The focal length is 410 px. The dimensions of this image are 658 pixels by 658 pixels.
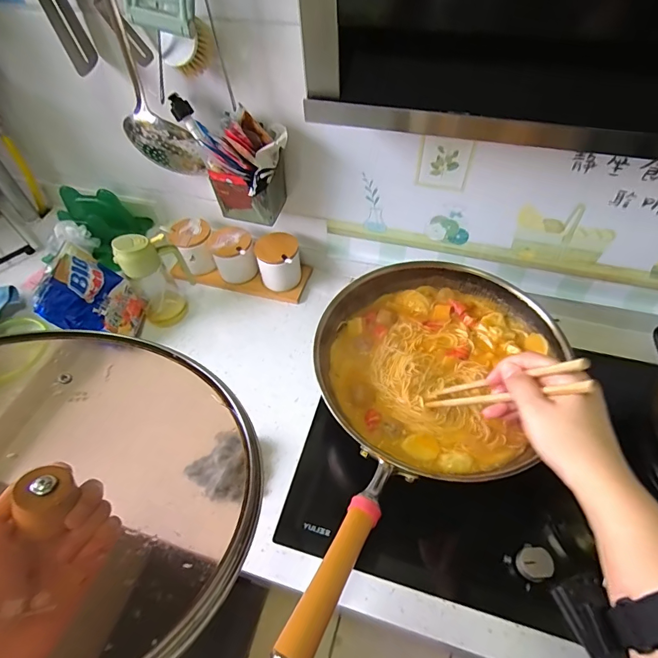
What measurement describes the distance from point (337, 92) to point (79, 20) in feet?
1.395

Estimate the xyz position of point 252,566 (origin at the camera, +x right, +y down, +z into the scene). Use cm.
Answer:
(-10.0, 31.0, 53.7)

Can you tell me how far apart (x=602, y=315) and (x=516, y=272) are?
177mm

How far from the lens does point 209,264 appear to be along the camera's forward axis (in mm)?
811

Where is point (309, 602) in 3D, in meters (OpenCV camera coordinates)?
(-0.017, 0.236, 0.355)

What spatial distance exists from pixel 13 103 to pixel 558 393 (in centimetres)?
100.5

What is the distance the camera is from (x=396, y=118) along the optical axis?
70.3cm

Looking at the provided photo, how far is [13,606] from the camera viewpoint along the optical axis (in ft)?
0.830

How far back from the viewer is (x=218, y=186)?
2.205 ft

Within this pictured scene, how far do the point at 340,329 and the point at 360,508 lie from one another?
0.880 ft

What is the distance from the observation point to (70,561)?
32.6 centimetres

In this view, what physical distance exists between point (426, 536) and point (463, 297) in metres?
0.464

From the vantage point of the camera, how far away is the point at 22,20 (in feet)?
2.305

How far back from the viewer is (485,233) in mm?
690

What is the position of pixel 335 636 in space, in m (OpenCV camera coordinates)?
(0.018, 0.863, 1.155)

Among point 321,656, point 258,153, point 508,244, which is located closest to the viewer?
point 258,153

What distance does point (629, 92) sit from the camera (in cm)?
72.7

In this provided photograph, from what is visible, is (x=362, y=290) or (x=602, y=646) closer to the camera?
(x=602, y=646)

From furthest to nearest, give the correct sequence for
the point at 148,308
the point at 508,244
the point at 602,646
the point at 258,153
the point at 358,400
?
1. the point at 148,308
2. the point at 508,244
3. the point at 258,153
4. the point at 358,400
5. the point at 602,646

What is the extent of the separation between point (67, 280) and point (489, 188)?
2.191 feet

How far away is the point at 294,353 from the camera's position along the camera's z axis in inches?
28.86

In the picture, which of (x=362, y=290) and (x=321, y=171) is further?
(x=321, y=171)

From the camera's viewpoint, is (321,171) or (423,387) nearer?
(423,387)
